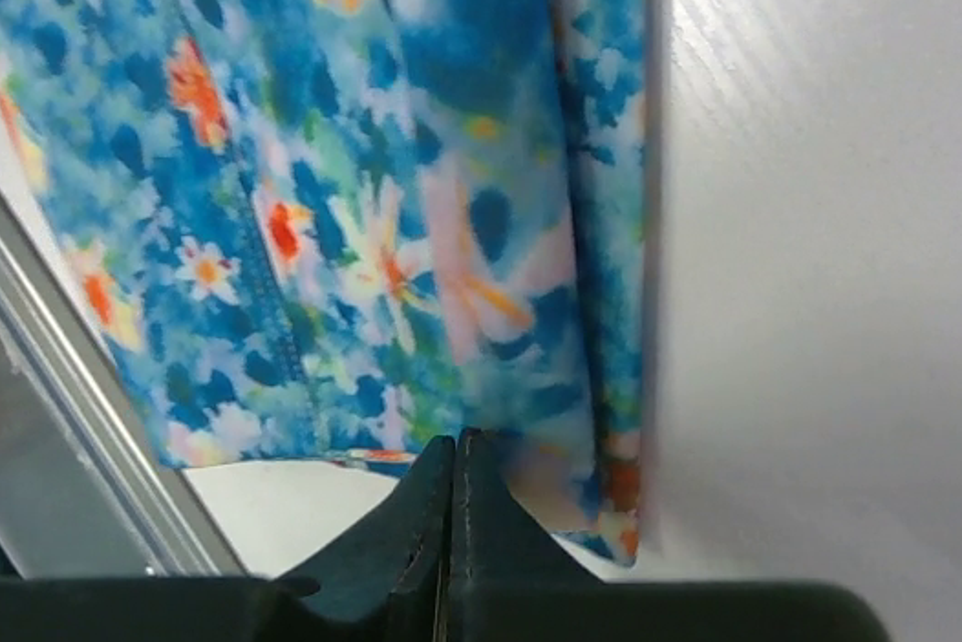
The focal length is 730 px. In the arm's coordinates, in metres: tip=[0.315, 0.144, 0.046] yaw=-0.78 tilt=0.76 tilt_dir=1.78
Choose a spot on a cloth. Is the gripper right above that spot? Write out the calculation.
Cloth: pixel (328, 145)
Spot straight below the gripper: (518, 407)
Gap right in the picture: about -0.050 m
Gap up in the picture: about 0.053 m
Picture right, in the arm's axes = (cos(yaw), sin(yaw)) = (cos(-0.78), sin(-0.78)) = (0.711, -0.703)
Picture up, in the arm's axes = (-sin(yaw), cos(yaw)) = (0.703, 0.711)
Move = gap right * picture right + gap up * picture up = -0.050 * (0.711, -0.703) + 0.053 * (0.703, 0.711) = (0.002, 0.073) m
Goal = tip + move = (0.315, 0.144) + (0.002, 0.073) = (0.317, 0.217) m
Distance to move = sqrt(0.002^2 + 0.073^2) = 0.073 m
Lined up (within 0.02 m)? 0.073 >= 0.02, so no
